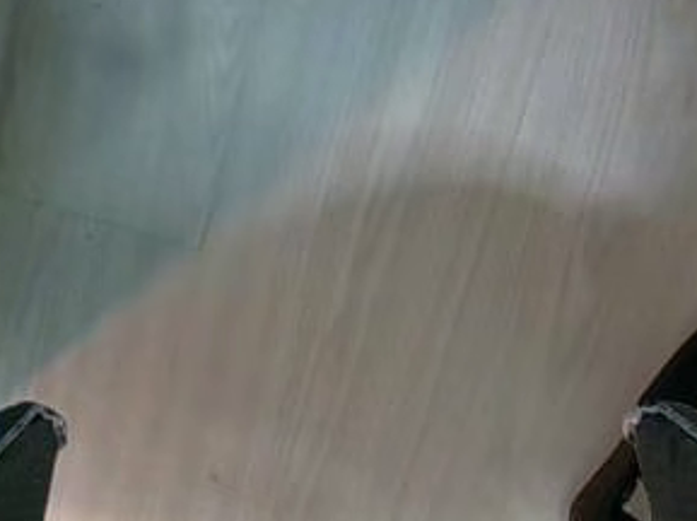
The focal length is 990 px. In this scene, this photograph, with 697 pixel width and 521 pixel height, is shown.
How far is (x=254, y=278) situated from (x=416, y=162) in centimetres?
13.1

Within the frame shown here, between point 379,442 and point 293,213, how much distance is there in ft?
0.532

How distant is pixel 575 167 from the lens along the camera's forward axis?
24.26 inches

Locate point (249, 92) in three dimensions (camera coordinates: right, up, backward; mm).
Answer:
(-65, 109, -643)

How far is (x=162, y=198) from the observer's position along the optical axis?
66.2 cm

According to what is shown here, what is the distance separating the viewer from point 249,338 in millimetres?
661

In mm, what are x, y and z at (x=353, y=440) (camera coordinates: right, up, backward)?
(3, -120, -656)

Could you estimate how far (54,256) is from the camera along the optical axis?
0.679 metres

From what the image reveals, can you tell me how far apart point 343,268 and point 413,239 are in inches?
1.95

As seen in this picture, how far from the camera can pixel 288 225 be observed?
25.55 inches

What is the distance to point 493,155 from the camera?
2.047 ft

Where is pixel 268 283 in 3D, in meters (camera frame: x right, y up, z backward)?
(-0.054, -0.015, -0.655)

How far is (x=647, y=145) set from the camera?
24.03 inches

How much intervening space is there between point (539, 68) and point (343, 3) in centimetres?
12.8

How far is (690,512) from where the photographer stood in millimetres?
100

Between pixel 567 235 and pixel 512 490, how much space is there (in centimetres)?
16.8

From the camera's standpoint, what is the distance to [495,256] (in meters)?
0.629

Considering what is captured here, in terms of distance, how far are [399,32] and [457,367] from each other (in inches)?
8.50
